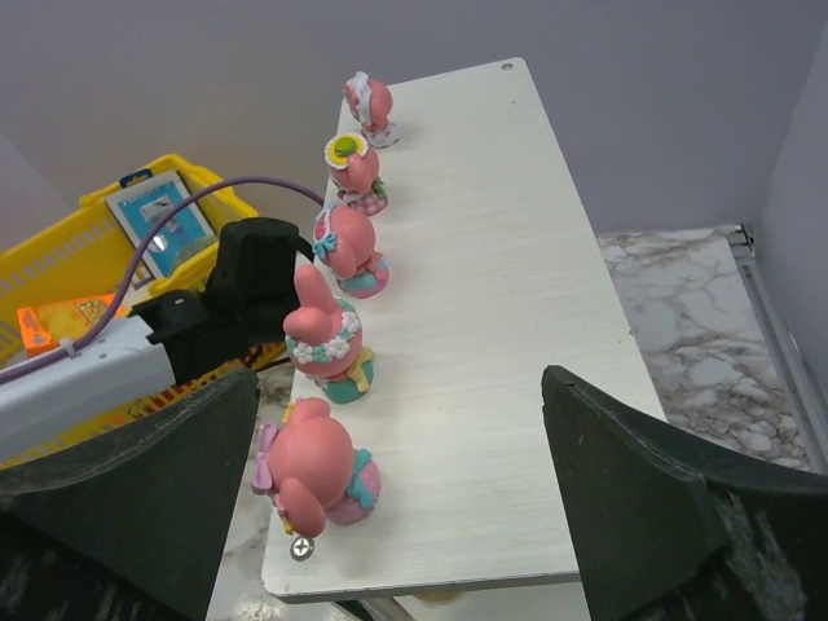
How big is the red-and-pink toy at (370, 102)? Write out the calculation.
Actual span ≈ 6.6 cm
Edge pixels: (356, 73), (391, 144)
Apparent span = √((391 - 356)² + (144 - 73)²) = 79 px
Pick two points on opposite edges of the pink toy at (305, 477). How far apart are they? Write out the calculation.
Actual span ≈ 4.0 cm
Edge pixels: (273, 504), (351, 442)
Apparent span = √((351 - 273)² + (504 - 442)²) = 100 px
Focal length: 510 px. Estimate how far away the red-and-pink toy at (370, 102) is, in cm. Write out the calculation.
Depth = focal length · actual span / apparent span = 510 · 6.6 / 79 = 42.6 cm
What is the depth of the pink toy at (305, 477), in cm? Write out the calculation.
Depth = focal length · actual span / apparent span = 510 · 4.0 / 100 = 20.4 cm
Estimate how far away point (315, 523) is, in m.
0.207
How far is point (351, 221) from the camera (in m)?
0.315
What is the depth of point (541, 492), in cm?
23.2
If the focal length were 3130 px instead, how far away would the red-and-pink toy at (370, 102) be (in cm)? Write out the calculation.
Depth = focal length · actual span / apparent span = 3130 · 6.6 / 79 = 261.5 cm
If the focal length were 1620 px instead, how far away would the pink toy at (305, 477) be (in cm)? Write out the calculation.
Depth = focal length · actual span / apparent span = 1620 · 4.0 / 100 = 64.8 cm
